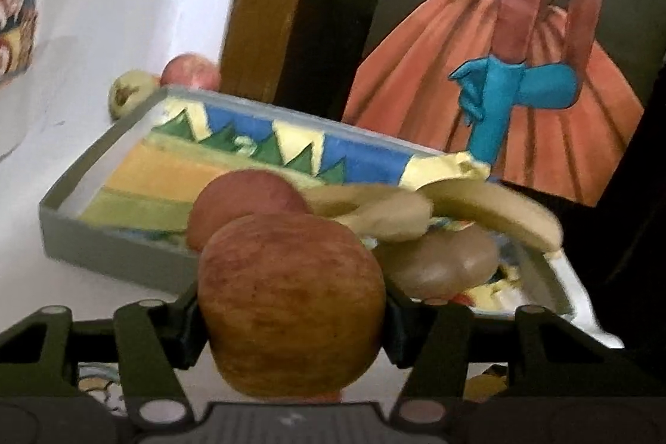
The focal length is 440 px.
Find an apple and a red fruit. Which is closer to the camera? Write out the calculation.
Apple: at (290, 290), depth: about 10.5 cm
Red fruit: at (191, 70), depth: about 46.7 cm
Comparison: 10.5 < 46.7
Answer: apple
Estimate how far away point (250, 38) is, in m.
0.519
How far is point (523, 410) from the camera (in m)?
0.054
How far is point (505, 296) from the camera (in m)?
0.301
